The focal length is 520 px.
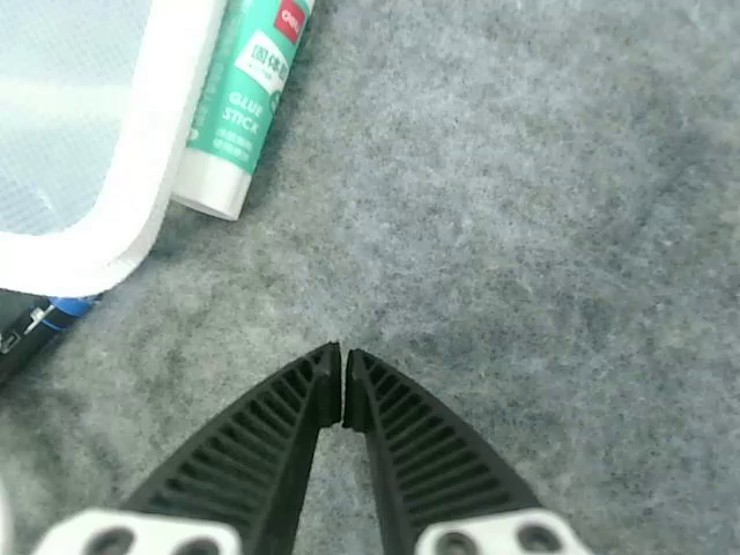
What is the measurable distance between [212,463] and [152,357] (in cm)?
7.0

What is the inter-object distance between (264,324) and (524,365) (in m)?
0.076

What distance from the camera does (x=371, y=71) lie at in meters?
0.159

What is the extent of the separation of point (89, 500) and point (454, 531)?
11.7cm

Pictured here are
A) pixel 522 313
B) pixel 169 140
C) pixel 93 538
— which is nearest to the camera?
pixel 93 538

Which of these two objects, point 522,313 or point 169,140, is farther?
point 522,313

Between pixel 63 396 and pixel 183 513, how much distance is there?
0.302ft

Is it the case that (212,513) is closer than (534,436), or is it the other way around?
(212,513)

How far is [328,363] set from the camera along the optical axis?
122mm

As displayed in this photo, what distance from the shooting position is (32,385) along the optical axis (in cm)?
14.9

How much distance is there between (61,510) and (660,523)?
0.164 meters

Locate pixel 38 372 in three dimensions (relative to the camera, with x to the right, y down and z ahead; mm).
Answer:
(-98, 27, 150)

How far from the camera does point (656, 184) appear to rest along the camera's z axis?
15.3 centimetres

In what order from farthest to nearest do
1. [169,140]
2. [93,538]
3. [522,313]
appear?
[522,313]
[169,140]
[93,538]

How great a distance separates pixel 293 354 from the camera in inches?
5.95

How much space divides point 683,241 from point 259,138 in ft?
0.412

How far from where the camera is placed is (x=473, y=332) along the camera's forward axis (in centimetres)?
15.0

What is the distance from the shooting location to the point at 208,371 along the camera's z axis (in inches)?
5.88

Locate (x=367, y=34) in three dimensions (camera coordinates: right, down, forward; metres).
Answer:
(-0.004, -0.074, 0.159)

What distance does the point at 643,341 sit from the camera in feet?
0.485

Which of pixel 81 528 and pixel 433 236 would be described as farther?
pixel 433 236

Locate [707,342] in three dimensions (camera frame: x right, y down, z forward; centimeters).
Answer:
(9.2, 1.8, 14.7)

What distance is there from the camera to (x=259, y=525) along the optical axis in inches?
3.14
